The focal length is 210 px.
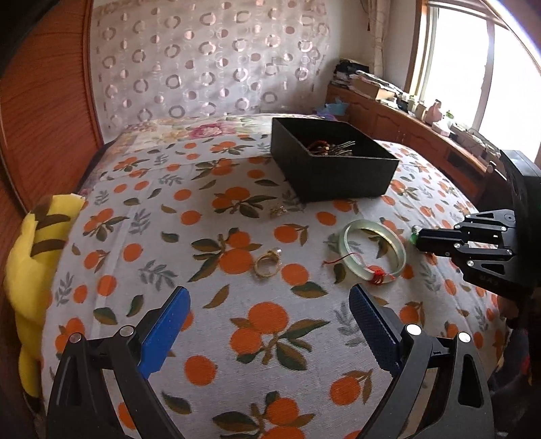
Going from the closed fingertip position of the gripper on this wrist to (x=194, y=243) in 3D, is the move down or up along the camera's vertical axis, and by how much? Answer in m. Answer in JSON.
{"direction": "up", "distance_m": 0.023}

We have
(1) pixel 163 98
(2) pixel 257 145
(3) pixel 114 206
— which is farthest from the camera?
(1) pixel 163 98

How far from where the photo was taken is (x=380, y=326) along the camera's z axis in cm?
7.2

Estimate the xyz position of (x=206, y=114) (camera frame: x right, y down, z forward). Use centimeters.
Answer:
(-63.3, -114.2, 176.7)

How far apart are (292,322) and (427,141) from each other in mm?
1525

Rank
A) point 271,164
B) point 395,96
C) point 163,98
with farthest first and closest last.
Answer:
point 163,98 > point 395,96 > point 271,164

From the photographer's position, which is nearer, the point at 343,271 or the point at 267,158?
the point at 343,271

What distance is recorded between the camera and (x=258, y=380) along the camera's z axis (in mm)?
103

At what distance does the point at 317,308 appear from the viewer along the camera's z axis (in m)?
0.141

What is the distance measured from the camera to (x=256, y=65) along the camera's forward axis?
4.997ft

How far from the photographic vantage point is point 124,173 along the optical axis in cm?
24.7

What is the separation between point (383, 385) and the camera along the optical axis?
97mm

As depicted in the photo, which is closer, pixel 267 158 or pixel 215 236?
pixel 215 236

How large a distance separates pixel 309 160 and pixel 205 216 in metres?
0.112

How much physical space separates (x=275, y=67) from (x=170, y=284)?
2.174 metres

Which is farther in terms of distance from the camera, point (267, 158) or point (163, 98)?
point (163, 98)

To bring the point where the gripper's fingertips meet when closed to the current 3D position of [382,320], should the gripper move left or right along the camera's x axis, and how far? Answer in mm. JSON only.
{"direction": "right", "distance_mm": 48}

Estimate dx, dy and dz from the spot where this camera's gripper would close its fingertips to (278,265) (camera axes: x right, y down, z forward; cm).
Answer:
(0.7, -0.7, 3.3)

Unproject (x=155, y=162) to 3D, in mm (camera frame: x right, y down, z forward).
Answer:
(-172, -101, 267)

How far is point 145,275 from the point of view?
145mm

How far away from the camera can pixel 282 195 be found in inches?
8.96

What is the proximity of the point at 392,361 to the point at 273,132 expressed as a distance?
0.926 ft

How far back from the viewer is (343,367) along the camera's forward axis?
0.359 ft

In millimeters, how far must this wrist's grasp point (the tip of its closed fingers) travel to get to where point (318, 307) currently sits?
42

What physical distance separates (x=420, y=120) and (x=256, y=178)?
67.19 inches

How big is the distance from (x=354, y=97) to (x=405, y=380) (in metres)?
2.123

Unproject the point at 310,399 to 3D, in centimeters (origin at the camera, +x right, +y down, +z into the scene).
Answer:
(2.5, 10.4, 9.5)
